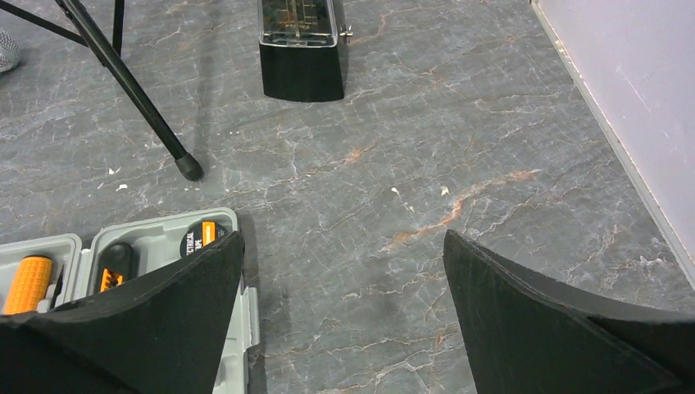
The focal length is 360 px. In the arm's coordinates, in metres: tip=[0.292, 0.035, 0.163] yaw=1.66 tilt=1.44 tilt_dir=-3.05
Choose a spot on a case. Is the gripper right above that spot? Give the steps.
Case: at (152, 235)
Spot straight below the gripper: (348, 321)
Error right in the picture ≈ -0.169 m
Error up in the picture ≈ 0.070 m
Picture right, in the arm's axes = (cos(yaw), sin(yaw)) = (cos(1.66), sin(1.66)) = (-0.089, 0.996)
Picture up, in the arm's axes = (-sin(yaw), cos(yaw)) = (-0.996, -0.089)
Move = error right × picture right + error up × picture up = -0.169 × (-0.089, 0.996) + 0.070 × (-0.996, -0.089) = (-0.055, -0.175) m
Target = tip + move = (0.292, 0.035) + (-0.055, -0.175) = (0.237, -0.140) m
Length of the move = √((-0.055)² + (-0.175)²) = 0.183 m
Lined up (within 0.02 m)? 0.183 ≥ 0.02, so no
